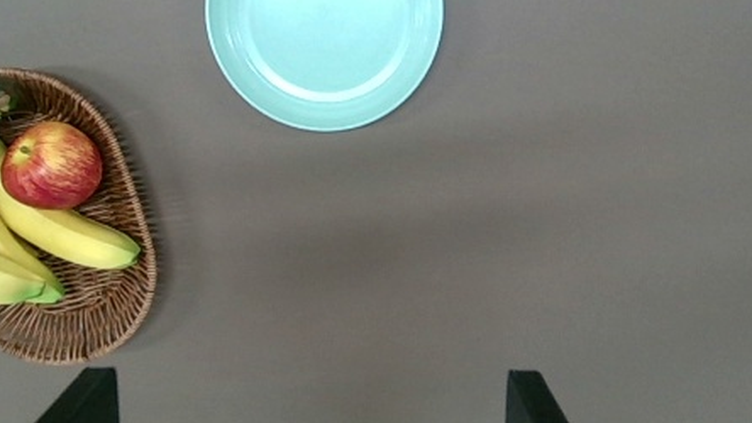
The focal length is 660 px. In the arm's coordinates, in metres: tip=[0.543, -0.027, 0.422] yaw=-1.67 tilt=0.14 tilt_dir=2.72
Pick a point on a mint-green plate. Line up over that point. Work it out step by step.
Mint-green plate: pixel (326, 10)
Where the gripper would land: (365, 101)
Offset right in the image ≈ -0.033 m
Offset up in the image ≈ 0.078 m
Image right, in the arm's axes = (cos(yaw), sin(yaw)) = (cos(-1.67), sin(-1.67)) = (-0.099, -0.995)
Image up, in the arm's axes = (-sin(yaw), cos(yaw)) = (0.995, -0.099)
Move = offset right × image right + offset up × image up = -0.033 × (-0.099, -0.995) + 0.078 × (0.995, -0.099) = (0.081, 0.025) m
New position = tip + move = (0.543, -0.027) + (0.081, 0.025) = (0.624, -0.002) m
Distance to move = √(0.081² + 0.025²) = 0.085 m
Already lined up (within 0.02 m)? 0.085 ≥ 0.02, so no
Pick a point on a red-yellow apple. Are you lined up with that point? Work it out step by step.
Red-yellow apple: pixel (51, 170)
Where the gripper would land: (365, 101)
Offset right in the image ≈ -0.256 m
Offset up in the image ≈ -0.044 m
Image right, in the arm's axes = (cos(yaw), sin(yaw)) = (cos(-1.67), sin(-1.67)) = (-0.099, -0.995)
Image up, in the arm's axes = (-sin(yaw), cos(yaw)) = (0.995, -0.099)
Move = offset right × image right + offset up × image up = -0.256 × (-0.099, -0.995) + (-0.044) × (0.995, -0.099) = (-0.018, 0.259) m
New position = tip + move = (0.543, -0.027) + (-0.018, 0.259) = (0.525, 0.232) m
Distance to move = √((-0.018)² + 0.259²) = 0.260 m
Lined up (within 0.02 m)? 0.260 ≥ 0.02, so no
